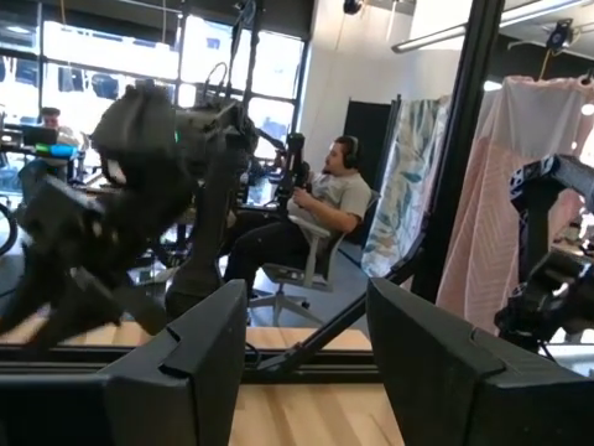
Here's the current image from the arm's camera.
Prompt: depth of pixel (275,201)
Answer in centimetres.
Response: 231

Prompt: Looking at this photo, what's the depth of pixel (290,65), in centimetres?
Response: 430

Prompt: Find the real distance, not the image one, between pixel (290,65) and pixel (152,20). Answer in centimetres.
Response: 144

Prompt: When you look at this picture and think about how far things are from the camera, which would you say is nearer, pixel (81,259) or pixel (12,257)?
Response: pixel (81,259)

